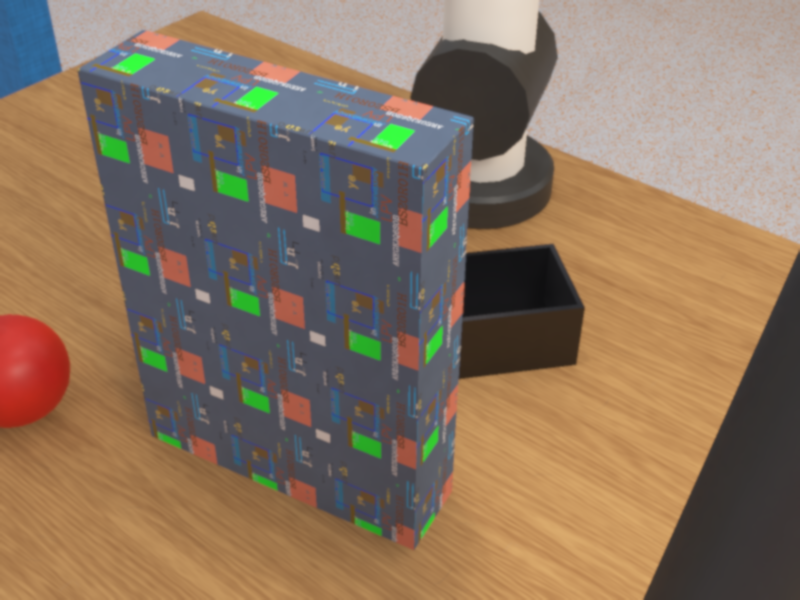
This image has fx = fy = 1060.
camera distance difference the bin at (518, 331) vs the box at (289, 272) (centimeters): 20.1
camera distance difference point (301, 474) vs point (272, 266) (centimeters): 10.4
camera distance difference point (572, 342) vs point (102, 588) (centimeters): 14.5
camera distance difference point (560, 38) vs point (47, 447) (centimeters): 214.5
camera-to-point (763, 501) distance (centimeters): 31.4
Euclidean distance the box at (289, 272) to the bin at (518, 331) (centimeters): 25.3
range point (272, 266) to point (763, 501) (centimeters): 34.4
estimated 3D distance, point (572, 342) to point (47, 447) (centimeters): 39.3
